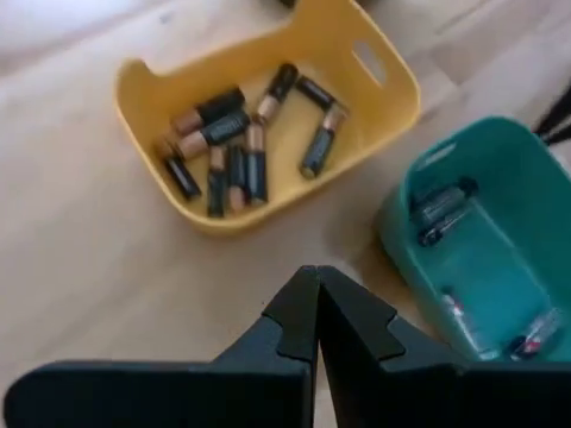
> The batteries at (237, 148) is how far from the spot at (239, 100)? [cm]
About 3.4 centimetres
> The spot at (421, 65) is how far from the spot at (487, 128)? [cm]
About 10.9 centimetres
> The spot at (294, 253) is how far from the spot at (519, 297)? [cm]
About 15.8 centimetres
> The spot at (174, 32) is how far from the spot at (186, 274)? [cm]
About 17.2 centimetres
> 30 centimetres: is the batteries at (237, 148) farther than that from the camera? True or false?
False
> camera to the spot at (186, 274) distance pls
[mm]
About 225 millimetres
